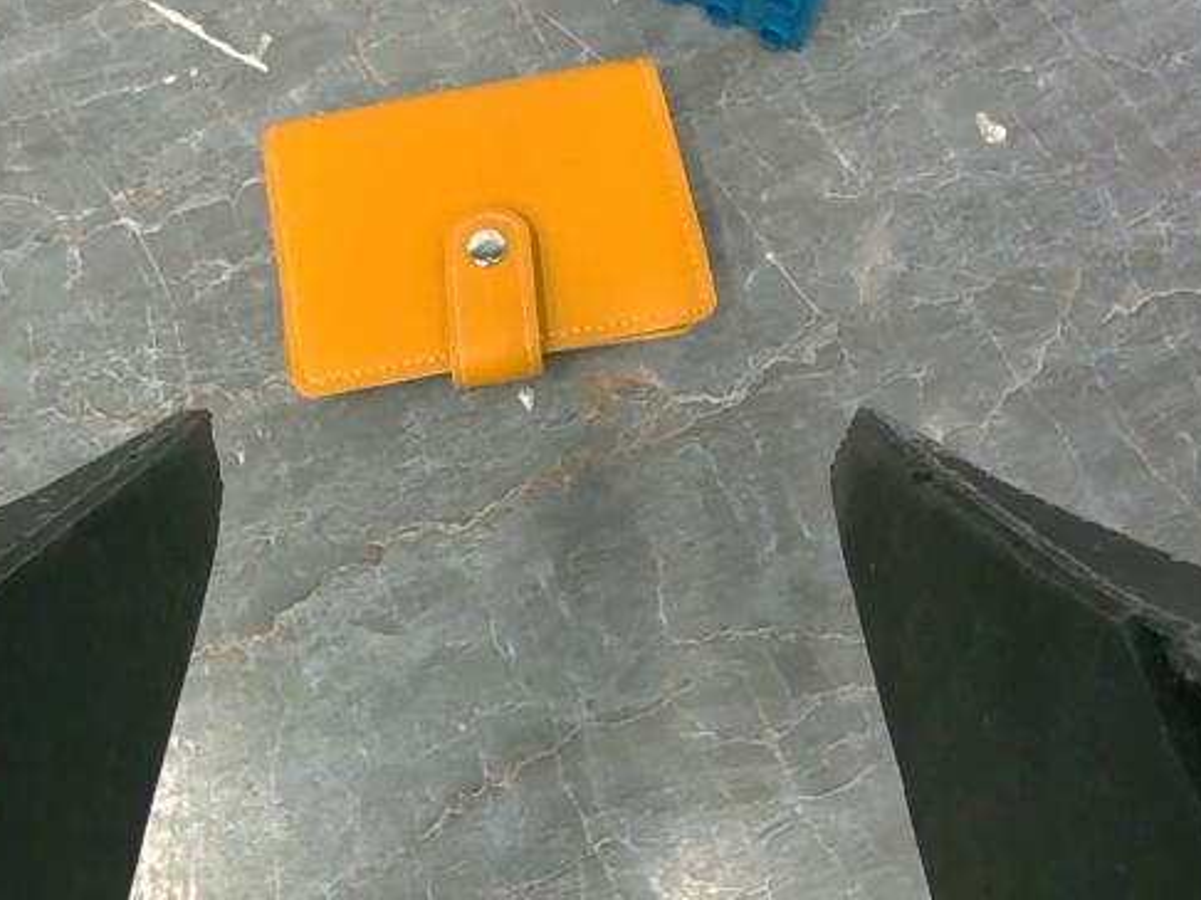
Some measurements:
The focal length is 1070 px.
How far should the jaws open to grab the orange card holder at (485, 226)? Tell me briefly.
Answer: The span of the orange card holder at (485, 226) from edge to edge is 10.4 cm.
